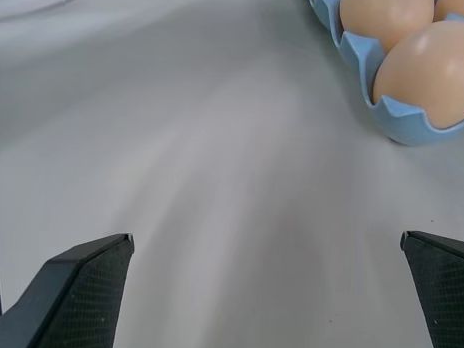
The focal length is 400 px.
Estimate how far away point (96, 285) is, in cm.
7.8
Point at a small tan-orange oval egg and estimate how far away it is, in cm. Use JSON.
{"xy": [442, 70], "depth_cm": 14.6}
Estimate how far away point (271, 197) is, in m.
0.160
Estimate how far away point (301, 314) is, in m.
0.125
